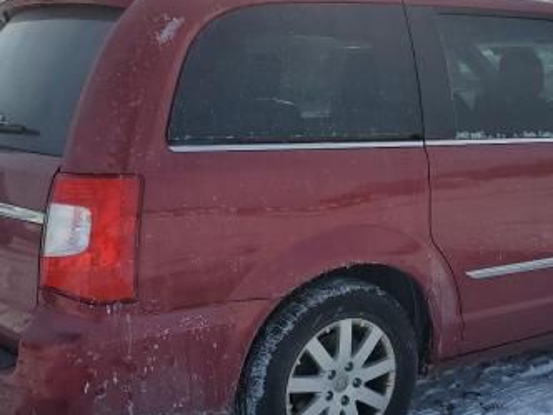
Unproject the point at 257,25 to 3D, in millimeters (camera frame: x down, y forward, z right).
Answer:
(-627, 3077, -63)

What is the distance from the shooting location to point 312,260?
3.04 meters

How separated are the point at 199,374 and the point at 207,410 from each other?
146 mm

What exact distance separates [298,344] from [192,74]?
0.99 metres

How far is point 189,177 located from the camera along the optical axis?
2823mm

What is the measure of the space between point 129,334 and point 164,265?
0.24 metres

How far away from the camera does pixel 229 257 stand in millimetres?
2896

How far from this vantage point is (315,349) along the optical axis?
313cm

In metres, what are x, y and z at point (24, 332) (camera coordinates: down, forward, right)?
(0.40, 2.87, -0.79)

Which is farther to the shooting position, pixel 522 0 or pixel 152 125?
pixel 522 0

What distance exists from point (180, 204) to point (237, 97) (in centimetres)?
44

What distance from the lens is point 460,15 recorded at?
360cm

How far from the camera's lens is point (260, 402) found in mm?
3039

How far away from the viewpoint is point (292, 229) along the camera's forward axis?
3.00 meters

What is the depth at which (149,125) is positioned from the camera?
2811mm

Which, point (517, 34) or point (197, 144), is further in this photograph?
point (517, 34)

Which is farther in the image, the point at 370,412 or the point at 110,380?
the point at 370,412

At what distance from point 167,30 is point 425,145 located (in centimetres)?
107

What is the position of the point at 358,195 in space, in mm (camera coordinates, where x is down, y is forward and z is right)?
(-42, 3136, 296)

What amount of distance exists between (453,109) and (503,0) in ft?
2.19

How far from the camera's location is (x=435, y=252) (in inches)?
133
